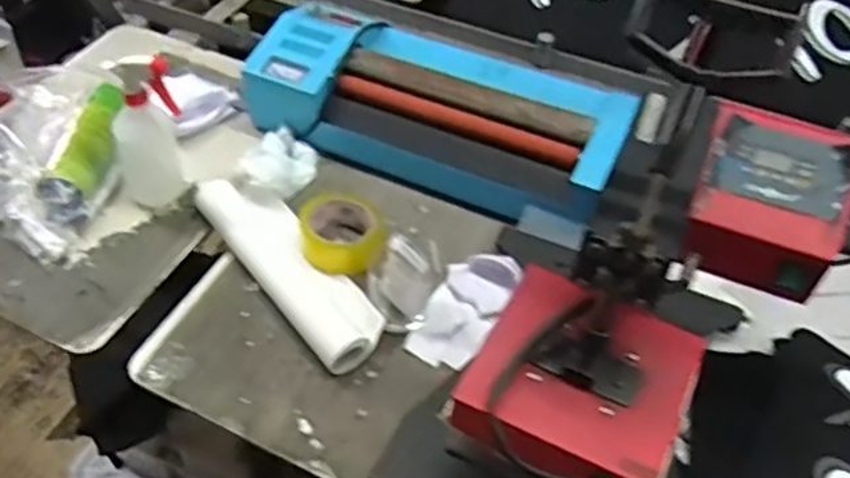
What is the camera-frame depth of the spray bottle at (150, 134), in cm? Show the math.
Edges: (122, 58), (161, 213)
Physical span parallel to the image plane ≈ 19.7 cm
Span in pixels = √((161 − 122)² + (213 − 58)²) = 160 px
Focal length ≈ 770 px
Depth = focal length × physical span ÷ span in pixels = 770 × 19.7 ÷ 160 = 94.8 cm
